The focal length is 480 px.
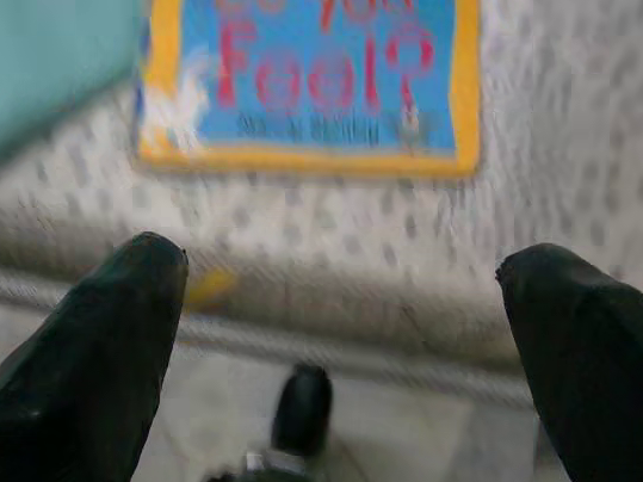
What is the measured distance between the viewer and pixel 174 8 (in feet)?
0.828

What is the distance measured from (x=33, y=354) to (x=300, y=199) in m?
0.191

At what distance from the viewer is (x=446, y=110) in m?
0.245

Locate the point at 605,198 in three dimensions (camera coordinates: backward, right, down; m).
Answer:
(-0.240, 0.141, -0.021)

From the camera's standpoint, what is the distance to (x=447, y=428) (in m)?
0.652

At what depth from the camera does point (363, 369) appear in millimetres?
298

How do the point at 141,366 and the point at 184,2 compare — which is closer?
the point at 141,366

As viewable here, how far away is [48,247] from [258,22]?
16.9 centimetres

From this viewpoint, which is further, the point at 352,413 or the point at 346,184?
the point at 352,413

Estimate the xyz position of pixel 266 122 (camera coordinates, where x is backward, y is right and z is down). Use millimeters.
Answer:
(-244, -29, -61)

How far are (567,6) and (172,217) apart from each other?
0.235 meters

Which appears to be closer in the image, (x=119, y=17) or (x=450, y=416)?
(x=119, y=17)

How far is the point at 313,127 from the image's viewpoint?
244 mm

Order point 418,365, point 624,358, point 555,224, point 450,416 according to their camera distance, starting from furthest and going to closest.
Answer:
1. point 450,416
2. point 418,365
3. point 555,224
4. point 624,358

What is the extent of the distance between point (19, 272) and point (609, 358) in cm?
32.2

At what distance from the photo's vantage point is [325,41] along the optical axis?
0.249 meters

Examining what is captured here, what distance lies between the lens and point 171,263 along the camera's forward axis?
9.2 cm

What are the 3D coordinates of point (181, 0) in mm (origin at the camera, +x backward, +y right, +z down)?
(-253, -76, -130)

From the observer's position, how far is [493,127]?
0.808 feet

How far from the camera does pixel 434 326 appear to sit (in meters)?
0.245

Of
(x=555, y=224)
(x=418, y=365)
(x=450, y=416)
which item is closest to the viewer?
(x=555, y=224)

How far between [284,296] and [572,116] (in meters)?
0.174

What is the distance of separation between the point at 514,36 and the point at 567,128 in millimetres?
56
